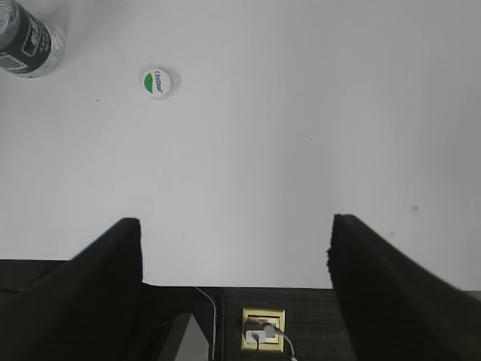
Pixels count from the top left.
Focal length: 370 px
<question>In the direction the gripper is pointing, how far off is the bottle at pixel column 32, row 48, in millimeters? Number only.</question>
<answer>261</answer>
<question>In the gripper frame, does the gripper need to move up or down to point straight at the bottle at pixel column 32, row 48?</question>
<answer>up</answer>
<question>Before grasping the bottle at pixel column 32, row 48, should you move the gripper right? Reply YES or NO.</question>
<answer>NO</answer>
